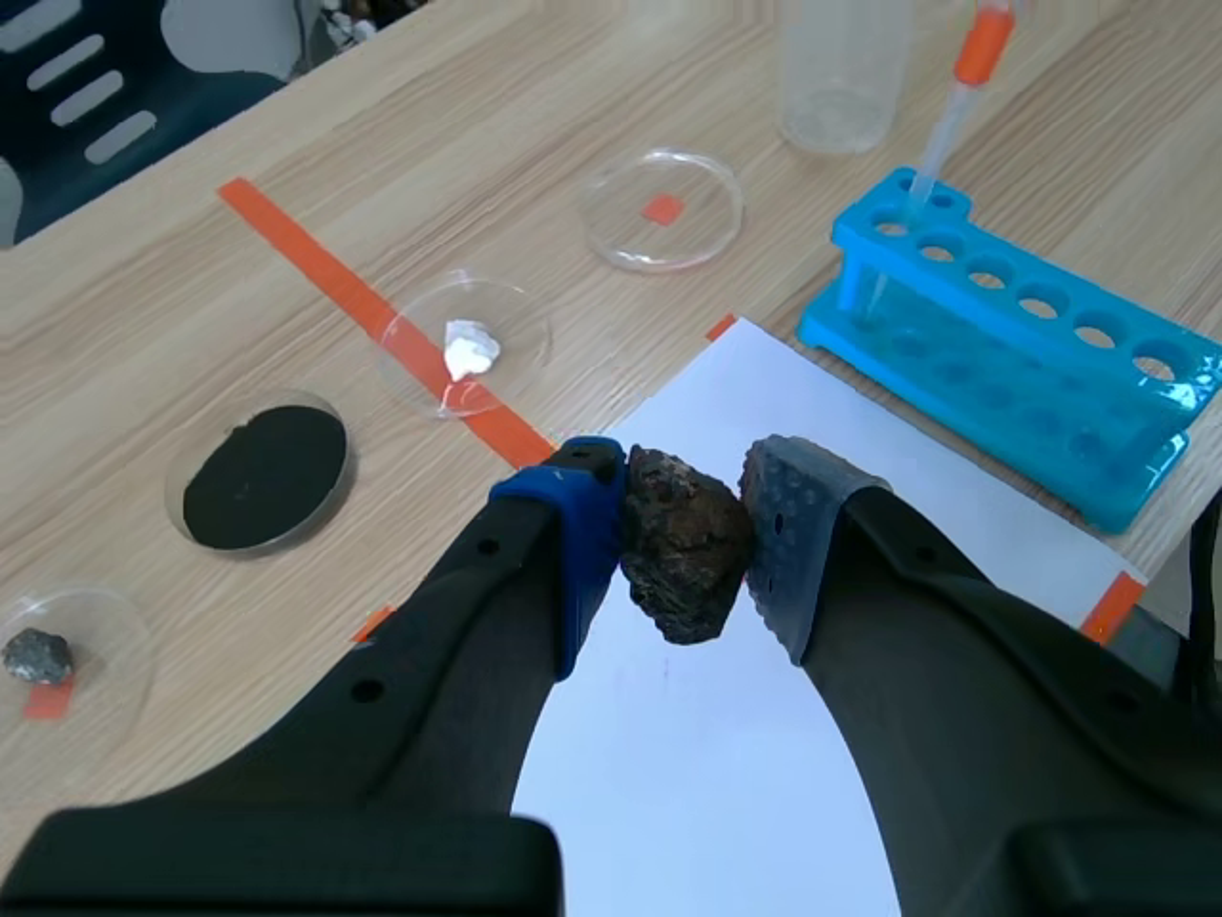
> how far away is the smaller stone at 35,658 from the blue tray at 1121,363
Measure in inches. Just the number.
16.9
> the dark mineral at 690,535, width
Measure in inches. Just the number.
0.9
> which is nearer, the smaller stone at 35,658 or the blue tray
blue tray
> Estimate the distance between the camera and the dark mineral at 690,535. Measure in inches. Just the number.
5.4
